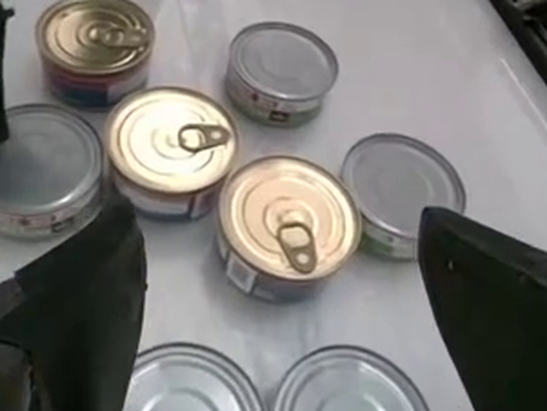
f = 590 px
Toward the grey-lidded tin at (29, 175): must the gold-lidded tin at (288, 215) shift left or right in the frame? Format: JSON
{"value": "left"}
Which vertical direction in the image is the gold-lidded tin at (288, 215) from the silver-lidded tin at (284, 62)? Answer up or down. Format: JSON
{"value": "down"}
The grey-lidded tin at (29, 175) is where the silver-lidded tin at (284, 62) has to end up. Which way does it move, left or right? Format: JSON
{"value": "left"}
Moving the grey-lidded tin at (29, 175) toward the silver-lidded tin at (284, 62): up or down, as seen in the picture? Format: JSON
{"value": "up"}
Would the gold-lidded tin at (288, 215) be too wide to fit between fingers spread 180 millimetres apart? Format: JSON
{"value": false}
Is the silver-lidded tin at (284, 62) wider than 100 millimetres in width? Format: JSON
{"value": false}
